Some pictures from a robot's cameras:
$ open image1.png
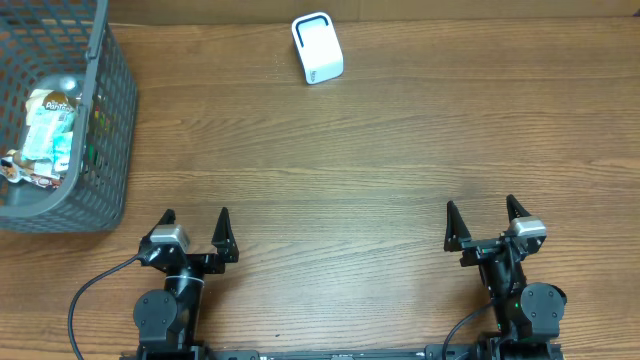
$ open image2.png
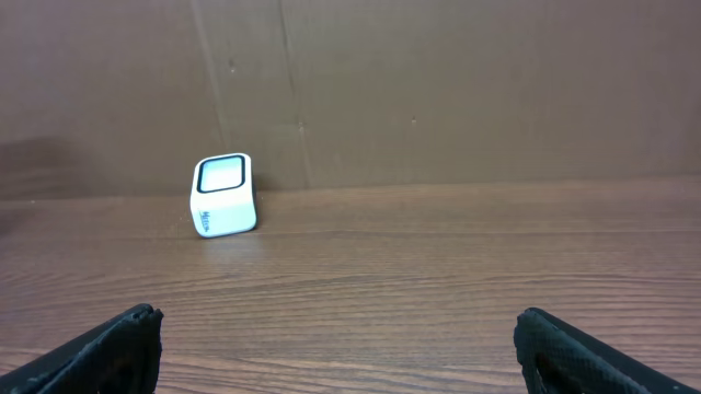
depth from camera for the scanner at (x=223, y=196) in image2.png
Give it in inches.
20.2 inches
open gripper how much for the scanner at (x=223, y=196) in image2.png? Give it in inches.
3.6 inches
